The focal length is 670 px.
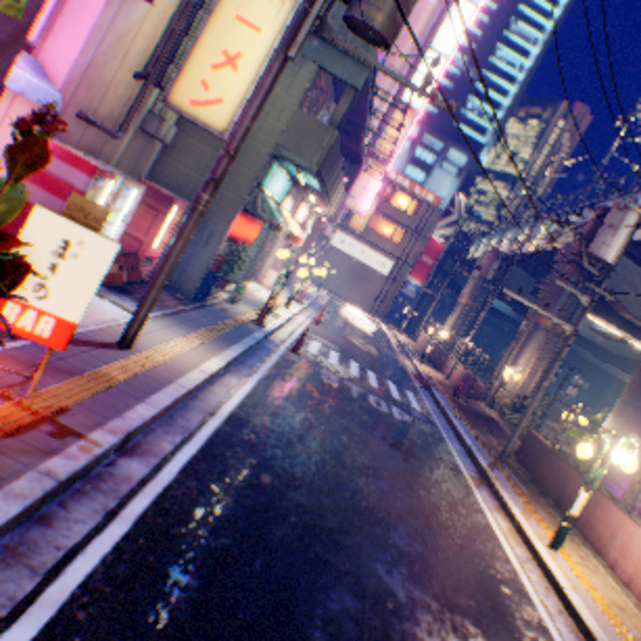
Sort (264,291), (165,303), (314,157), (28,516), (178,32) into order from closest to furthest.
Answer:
(28,516), (178,32), (165,303), (314,157), (264,291)

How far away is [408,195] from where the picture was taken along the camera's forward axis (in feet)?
206

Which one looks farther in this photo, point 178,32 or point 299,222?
point 299,222

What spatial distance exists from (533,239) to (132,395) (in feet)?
128

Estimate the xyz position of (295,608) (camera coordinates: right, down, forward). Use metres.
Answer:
(-0.19, 2.49, 5.80)

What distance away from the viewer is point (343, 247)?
63.1 meters

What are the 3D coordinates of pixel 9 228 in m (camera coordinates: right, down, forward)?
(-4.47, -1.34, 10.54)

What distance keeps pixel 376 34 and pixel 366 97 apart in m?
10.9

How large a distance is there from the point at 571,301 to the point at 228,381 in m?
21.9

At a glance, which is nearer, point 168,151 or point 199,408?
point 199,408

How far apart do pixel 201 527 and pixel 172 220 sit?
10.3m

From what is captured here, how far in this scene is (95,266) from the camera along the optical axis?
678 centimetres

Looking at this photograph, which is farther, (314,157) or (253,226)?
(253,226)

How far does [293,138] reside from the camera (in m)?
16.8

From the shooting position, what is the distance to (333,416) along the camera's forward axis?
13.7 metres

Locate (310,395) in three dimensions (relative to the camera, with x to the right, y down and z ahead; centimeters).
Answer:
(-15, 162, 1449)

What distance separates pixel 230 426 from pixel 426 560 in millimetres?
3317

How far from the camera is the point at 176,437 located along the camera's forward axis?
8.27m

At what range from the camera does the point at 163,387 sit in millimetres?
9195

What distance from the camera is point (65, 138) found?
36.6 ft

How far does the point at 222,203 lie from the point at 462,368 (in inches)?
767

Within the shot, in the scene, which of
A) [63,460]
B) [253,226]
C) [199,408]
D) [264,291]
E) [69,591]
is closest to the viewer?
[69,591]

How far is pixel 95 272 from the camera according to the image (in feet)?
22.3
